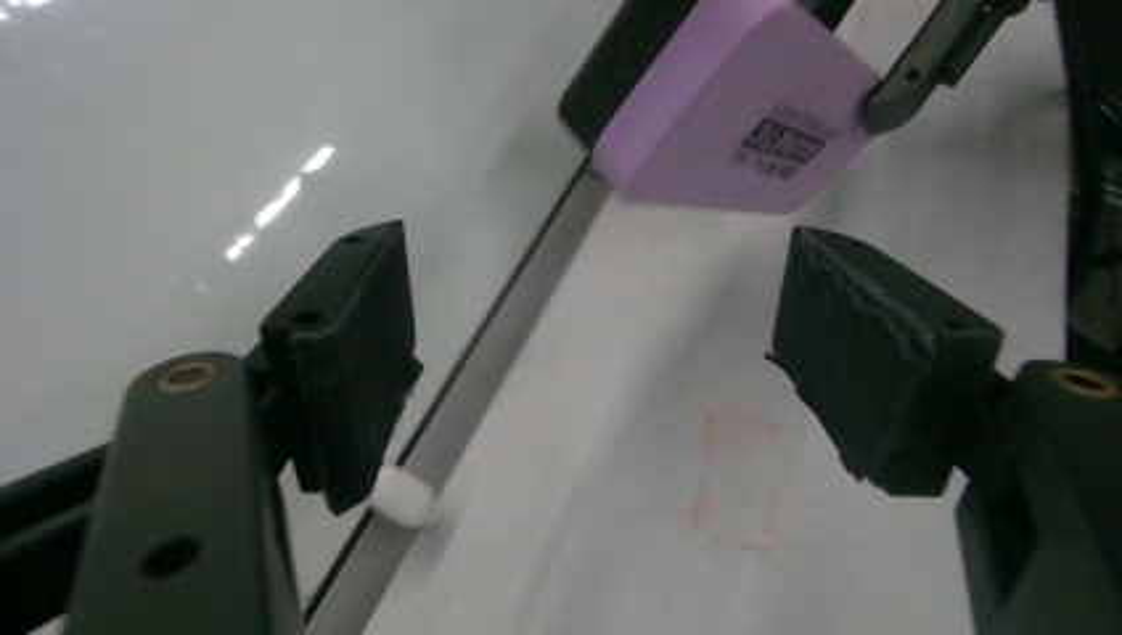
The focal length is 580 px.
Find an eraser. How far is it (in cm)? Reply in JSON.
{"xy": [721, 112], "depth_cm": 13.0}
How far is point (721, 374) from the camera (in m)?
0.216
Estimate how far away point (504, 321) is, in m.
0.228
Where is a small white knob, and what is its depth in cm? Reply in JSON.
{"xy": [403, 498], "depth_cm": 16.4}
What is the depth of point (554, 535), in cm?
18.5
